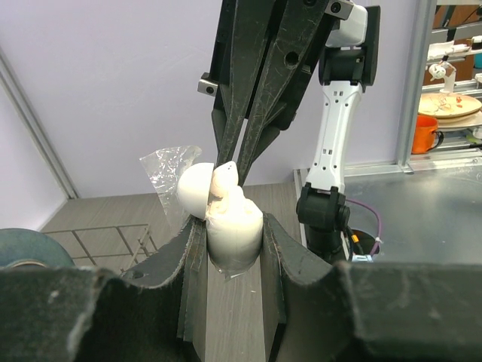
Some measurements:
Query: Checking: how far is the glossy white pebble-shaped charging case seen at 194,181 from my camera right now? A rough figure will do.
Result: 12 centimeters
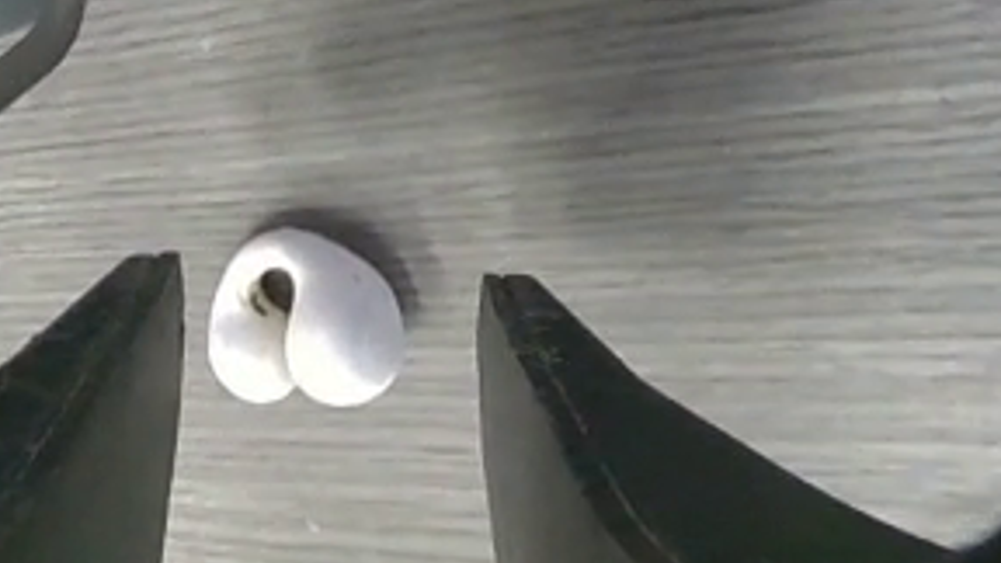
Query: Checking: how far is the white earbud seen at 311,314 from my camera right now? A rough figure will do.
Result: 17 centimeters
